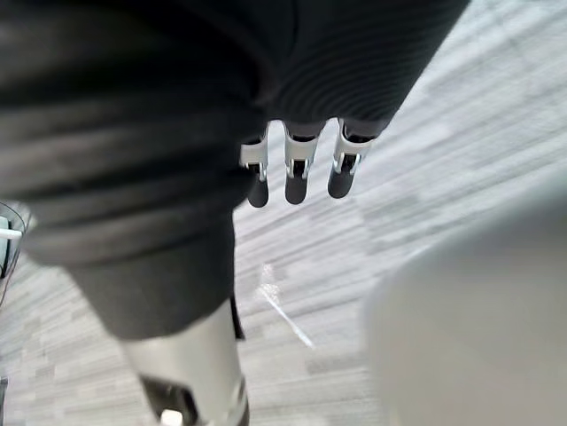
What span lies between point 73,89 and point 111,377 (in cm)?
121.3

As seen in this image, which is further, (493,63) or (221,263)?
(493,63)

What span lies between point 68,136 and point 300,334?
631 mm

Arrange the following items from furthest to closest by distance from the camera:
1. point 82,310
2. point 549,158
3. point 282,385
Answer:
point 82,310 → point 282,385 → point 549,158

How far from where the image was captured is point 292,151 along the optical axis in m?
0.149

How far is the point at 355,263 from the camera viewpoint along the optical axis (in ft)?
1.859

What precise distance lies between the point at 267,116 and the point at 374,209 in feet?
1.745

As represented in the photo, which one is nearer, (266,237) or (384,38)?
(384,38)

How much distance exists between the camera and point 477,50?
0.511 m

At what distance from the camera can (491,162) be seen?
468mm

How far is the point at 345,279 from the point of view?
574mm

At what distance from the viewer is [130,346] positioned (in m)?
0.061

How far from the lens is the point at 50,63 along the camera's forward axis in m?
0.038

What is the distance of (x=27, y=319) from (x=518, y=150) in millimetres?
2132

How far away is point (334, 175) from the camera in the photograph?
0.162m

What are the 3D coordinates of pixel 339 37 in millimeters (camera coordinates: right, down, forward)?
(14, -40, 58)

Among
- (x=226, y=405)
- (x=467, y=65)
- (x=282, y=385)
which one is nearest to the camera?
(x=226, y=405)

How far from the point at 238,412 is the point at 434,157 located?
0.573 metres

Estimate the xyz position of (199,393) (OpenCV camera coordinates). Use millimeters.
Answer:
(-19, 41, 66)

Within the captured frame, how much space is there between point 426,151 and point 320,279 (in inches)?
13.41

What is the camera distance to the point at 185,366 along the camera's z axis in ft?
0.208

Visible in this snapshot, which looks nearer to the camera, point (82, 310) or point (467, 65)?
point (467, 65)

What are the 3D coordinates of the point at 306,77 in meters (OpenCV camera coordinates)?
(0.008, -0.037, 0.067)
